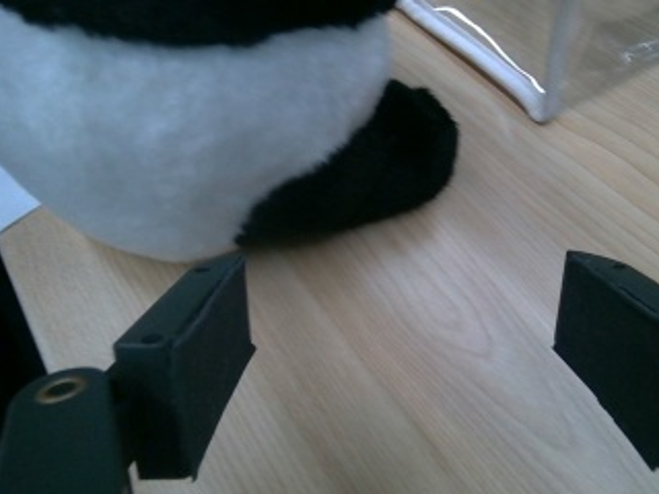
Query: Give me the range from the camera to the spot at [491, 412]. Use a full sentence.
Result: The spot at [491, 412] is at a depth of 137 mm.
Query: Which lies at the greater depth: the spot at [429, 264] or the spot at [555, 435]? Use a full sentence.
Result: Comparing how far the spot at [429, 264] and the spot at [555, 435] are from the camera, the farther is the spot at [429, 264].
Query: I'm trying to figure out if the spot at [620, 392] or the spot at [353, 326] is closer to the camera. Which? Use a full sentence.
Result: Looking at the spot at [620, 392] and the spot at [353, 326], the camera sits closer to the spot at [620, 392].
